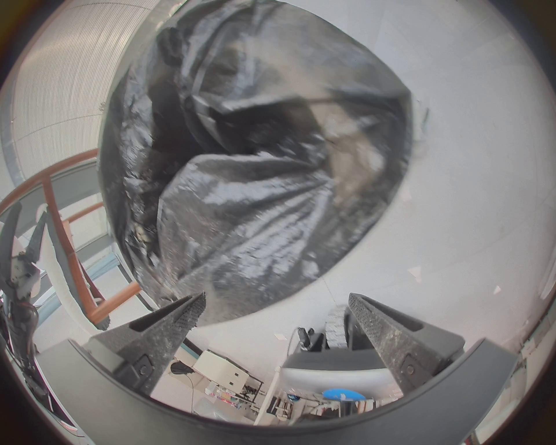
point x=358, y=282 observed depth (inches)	13.9
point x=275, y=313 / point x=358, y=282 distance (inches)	13.4
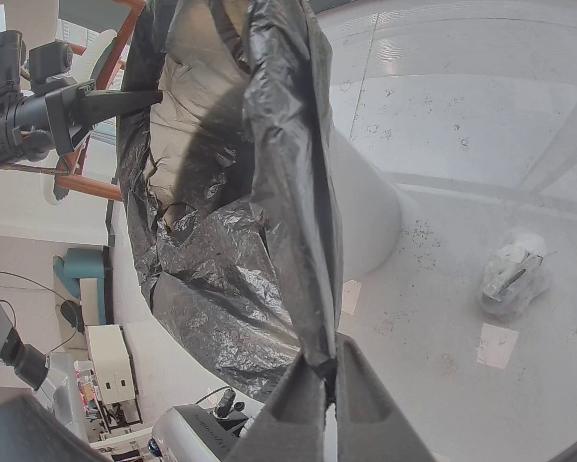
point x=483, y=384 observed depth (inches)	7.5
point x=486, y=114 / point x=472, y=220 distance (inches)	6.3
